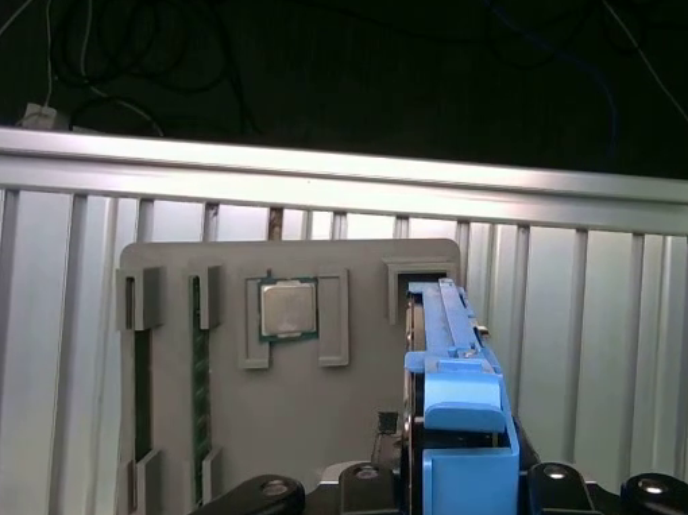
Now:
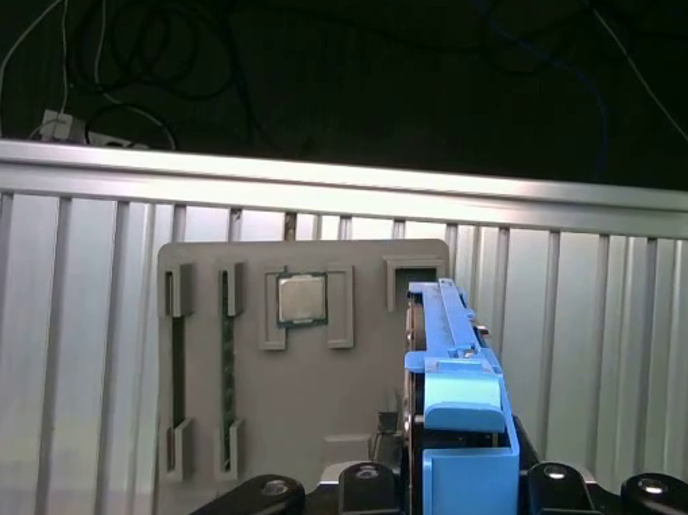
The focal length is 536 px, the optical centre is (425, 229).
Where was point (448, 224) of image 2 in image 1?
[459, 221]
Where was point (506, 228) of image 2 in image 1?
[526, 226]
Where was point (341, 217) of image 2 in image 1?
[335, 213]
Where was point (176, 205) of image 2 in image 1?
[142, 199]
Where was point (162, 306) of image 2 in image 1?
[123, 318]
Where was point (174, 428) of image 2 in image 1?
[137, 462]
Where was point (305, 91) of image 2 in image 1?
[301, 83]
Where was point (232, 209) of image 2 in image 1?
[208, 204]
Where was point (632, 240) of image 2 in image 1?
[669, 240]
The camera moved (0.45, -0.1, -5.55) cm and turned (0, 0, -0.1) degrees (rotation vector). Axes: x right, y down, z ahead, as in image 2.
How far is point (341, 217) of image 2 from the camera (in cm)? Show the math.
In image 1: (335, 213)
Lens distortion: small
With the camera's turn undone = (335, 213) rotated by (0, 0, 0.1) degrees = (335, 213)
Parallax in x = 335 - 341 = -6 px, too small to triangulate
Estimated depth: about 39.8 cm
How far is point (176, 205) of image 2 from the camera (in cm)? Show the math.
In image 1: (142, 199)
Lens distortion: small
With the camera's turn undone = (142, 199) rotated by (0, 0, 0.1) degrees = (142, 199)
Parallax in x = 142 - 176 = -34 px
Pixels from centre = 142 - 425 = -283 px
Depth = (focal length * move right - pixels from centre * move ahead) / parallax = (536 * 0.45 - (-283) * (-5.55)) / (-34) = (241.2 - 1570.65) / (-34) = -1329.45 / (-34) = 39.1 cm
